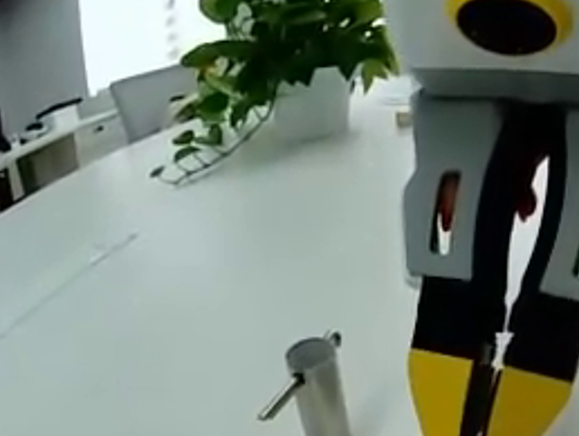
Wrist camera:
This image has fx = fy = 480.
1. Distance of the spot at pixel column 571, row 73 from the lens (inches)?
Estimated at 4.0 in.
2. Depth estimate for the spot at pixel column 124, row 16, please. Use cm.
The depth is 340.2 cm.
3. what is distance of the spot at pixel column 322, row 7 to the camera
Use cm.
That's 74.2 cm.
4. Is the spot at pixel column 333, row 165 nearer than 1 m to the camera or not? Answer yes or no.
Yes
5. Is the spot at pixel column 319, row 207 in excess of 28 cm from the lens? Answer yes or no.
Yes
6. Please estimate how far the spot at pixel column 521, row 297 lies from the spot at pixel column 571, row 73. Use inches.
My estimate is 2.6 in.
